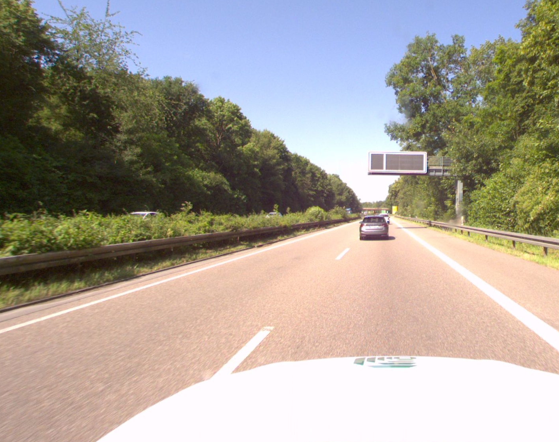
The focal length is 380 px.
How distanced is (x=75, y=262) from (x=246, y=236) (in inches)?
440

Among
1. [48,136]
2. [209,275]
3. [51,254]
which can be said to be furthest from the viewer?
[48,136]

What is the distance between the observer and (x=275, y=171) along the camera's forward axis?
79.0 meters

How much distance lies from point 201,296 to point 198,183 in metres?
45.0

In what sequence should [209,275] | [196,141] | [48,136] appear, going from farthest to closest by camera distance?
1. [196,141]
2. [48,136]
3. [209,275]

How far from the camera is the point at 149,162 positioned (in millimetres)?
45201

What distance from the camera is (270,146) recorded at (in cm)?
7975

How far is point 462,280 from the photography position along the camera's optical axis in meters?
7.75

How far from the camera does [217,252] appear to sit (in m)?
15.9

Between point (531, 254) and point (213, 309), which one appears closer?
point (213, 309)

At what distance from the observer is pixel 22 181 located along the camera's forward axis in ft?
101

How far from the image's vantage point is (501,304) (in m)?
5.57

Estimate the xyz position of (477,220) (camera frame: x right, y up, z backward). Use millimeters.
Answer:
(14445, -39, -25586)

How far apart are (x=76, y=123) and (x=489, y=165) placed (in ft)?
123

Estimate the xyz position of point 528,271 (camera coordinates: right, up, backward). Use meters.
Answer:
(6.10, -1.28, -8.31)

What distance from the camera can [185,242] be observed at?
14415 mm

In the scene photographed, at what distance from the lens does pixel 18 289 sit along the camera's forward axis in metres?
8.75

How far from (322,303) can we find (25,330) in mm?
4032

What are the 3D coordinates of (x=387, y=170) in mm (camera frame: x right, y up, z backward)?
(10296, 4721, -34908)

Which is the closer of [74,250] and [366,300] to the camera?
[366,300]

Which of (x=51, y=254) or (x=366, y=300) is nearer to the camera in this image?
(x=366, y=300)

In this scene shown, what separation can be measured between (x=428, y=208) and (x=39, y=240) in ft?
163

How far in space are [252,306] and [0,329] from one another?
327 centimetres
